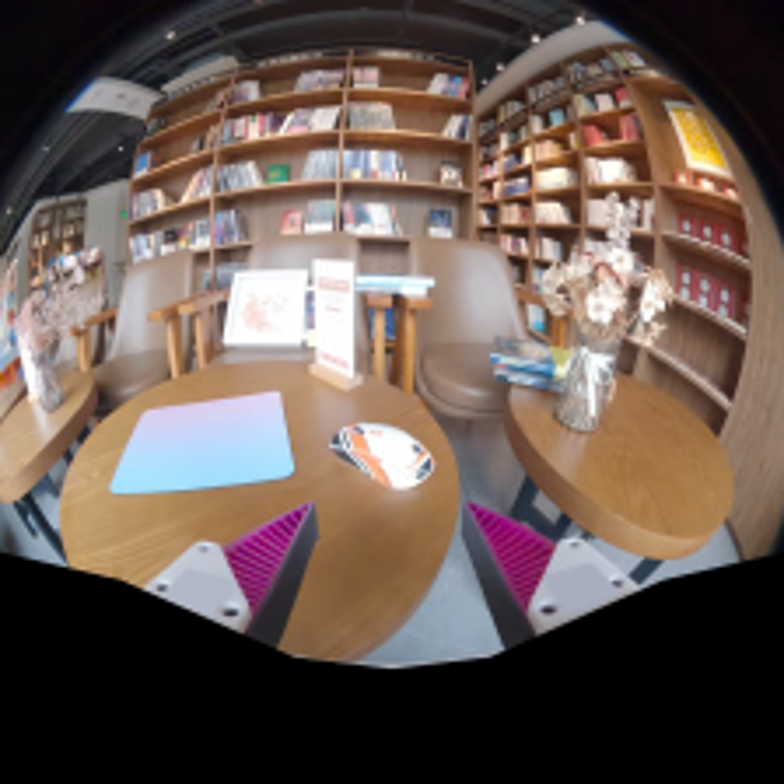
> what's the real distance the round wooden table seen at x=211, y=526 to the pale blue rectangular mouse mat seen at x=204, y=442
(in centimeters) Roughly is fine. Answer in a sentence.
The distance of the round wooden table seen at x=211, y=526 from the pale blue rectangular mouse mat seen at x=204, y=442 is about 15 centimeters.
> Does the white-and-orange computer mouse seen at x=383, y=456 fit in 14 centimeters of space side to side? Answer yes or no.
yes
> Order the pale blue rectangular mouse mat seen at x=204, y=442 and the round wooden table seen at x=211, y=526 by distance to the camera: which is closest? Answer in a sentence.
Between the round wooden table seen at x=211, y=526 and the pale blue rectangular mouse mat seen at x=204, y=442, the nearer to the camera turns out to be the round wooden table.
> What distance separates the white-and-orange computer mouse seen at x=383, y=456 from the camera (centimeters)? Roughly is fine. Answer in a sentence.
The range from the camera to the white-and-orange computer mouse seen at x=383, y=456 is 33 centimeters.
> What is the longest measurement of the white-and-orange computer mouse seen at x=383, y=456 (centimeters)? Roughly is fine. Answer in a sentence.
The physical length of the white-and-orange computer mouse seen at x=383, y=456 comes to roughly 11 centimeters.
